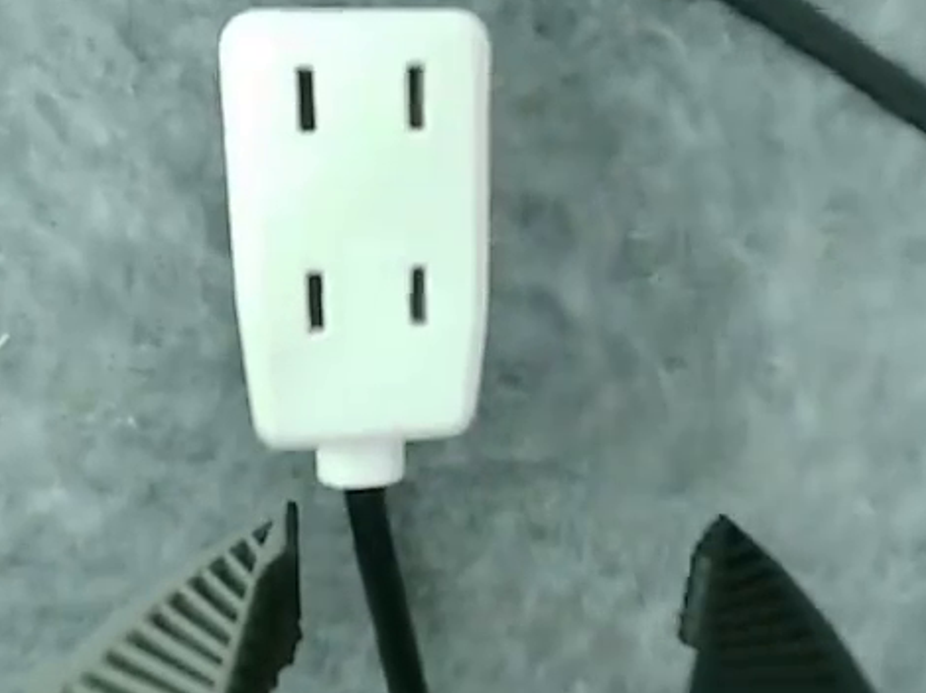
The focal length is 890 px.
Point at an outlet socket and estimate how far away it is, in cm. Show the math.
Location: (353, 231)
Endpoints: (354, 8), (354, 489)
Span in the image = 489 - 8 = 481 px
Physical span ≈ 5.8 cm
Distance from the camera = focal length · physical span / span in the image = 890 · 5.8 / 481 = 10.7 cm
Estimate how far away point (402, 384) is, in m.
0.108
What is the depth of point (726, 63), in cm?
12.7
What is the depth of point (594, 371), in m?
0.132
